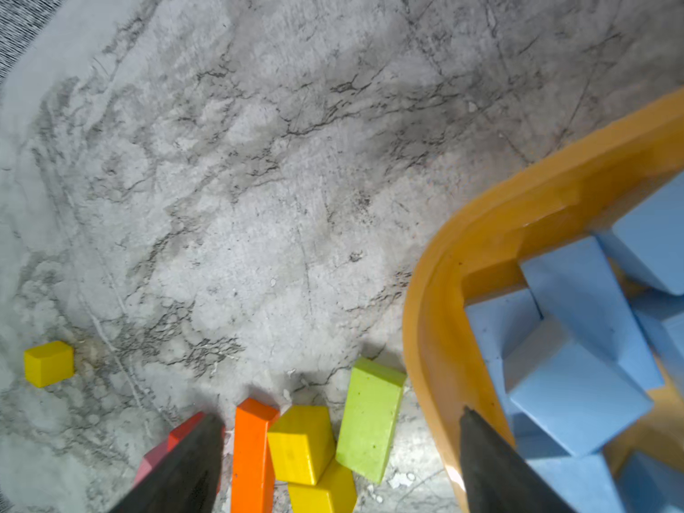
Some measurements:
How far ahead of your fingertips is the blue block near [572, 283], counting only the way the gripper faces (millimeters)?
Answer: 46 mm
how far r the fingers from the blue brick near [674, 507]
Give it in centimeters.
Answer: 12.4 cm
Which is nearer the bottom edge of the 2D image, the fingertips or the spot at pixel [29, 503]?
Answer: the spot at pixel [29, 503]
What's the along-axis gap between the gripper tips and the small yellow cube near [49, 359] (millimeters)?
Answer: 170 mm
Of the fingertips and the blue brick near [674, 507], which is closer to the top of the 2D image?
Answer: the fingertips
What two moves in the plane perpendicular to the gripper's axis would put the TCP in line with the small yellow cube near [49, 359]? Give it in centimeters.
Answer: 30.4 cm to the left and 13.6 cm down
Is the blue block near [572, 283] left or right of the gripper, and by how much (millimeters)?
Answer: 95 mm to the right
